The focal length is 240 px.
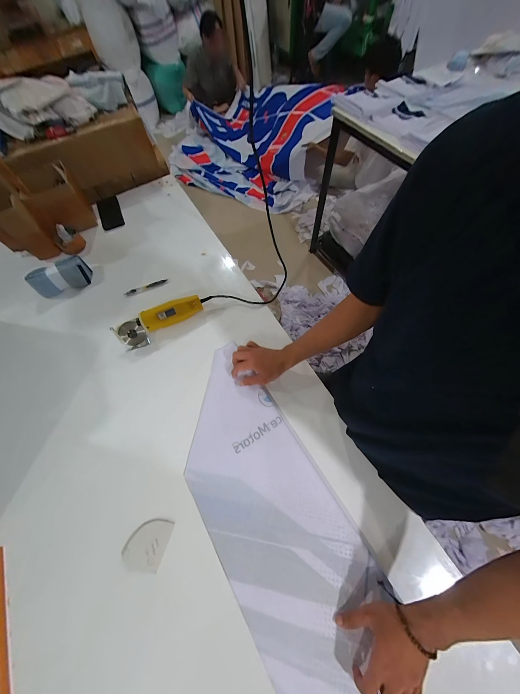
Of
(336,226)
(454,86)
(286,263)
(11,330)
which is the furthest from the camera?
(286,263)

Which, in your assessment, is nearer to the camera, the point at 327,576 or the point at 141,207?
the point at 327,576

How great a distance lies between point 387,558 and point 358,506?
9.0 centimetres

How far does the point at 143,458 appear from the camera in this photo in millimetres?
558

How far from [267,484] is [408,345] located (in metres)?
0.393

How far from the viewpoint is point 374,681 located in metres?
0.352

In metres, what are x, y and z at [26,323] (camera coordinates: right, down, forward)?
(-0.715, -0.072, 0.729)

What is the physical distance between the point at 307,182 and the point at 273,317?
1800mm

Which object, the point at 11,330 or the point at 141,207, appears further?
the point at 141,207

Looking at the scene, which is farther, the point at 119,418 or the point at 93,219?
the point at 93,219

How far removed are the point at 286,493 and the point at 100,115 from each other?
136.4cm

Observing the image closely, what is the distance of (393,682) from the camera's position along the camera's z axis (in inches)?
13.65

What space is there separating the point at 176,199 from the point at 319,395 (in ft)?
2.827

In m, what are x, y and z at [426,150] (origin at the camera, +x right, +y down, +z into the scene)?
(0.159, -0.186, 0.226)

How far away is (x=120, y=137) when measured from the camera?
2.676 ft

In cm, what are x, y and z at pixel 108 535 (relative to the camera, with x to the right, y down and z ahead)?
(-31.1, 38.7, 48.9)

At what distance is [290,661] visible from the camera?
39.5 centimetres

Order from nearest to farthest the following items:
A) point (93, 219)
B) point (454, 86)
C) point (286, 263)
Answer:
point (93, 219) < point (454, 86) < point (286, 263)

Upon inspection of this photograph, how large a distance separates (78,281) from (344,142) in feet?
6.087

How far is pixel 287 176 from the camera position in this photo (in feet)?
6.292

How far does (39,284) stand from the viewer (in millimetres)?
727

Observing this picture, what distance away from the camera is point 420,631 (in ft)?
1.135

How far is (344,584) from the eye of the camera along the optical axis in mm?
434
